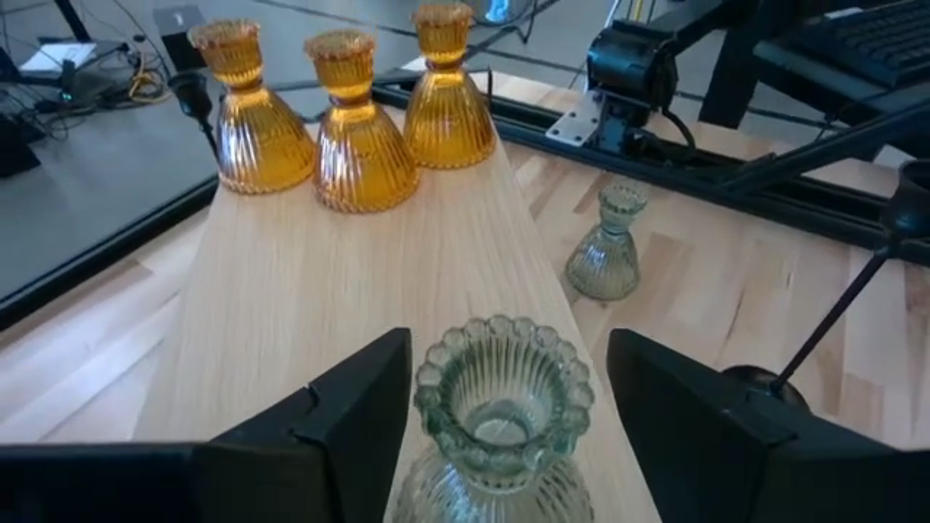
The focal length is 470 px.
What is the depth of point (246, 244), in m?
0.272
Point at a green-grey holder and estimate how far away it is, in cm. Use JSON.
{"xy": [500, 400], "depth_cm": 11.4}
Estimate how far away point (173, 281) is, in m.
0.455
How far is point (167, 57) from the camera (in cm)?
294.5
